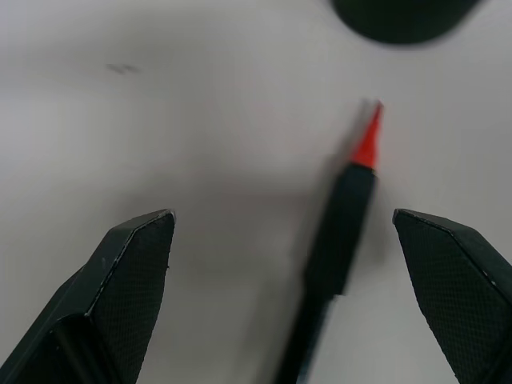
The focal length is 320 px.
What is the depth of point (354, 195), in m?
0.11
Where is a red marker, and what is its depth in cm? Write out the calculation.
Location: (336, 241)
Opposite edges: (313, 240), (355, 252)
Span in pixels = √((355 - 313)² + (252 - 240)²) = 44 px
True span ≈ 1.5 cm
Distance = focal length · true span / span in pixels = 320 · 1.5 / 44 = 10.9 cm
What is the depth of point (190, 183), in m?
0.12
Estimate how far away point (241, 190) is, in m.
0.12
